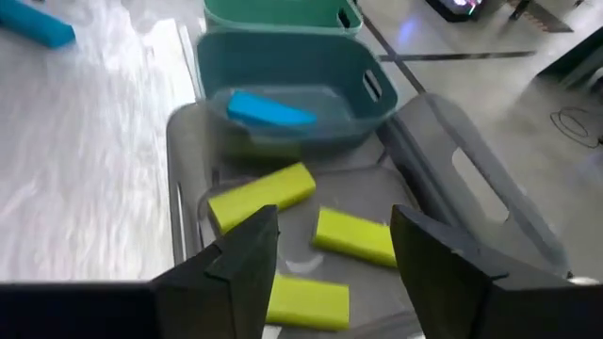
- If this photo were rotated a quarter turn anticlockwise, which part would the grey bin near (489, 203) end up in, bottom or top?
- Top.
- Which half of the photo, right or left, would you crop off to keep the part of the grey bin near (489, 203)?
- Left.
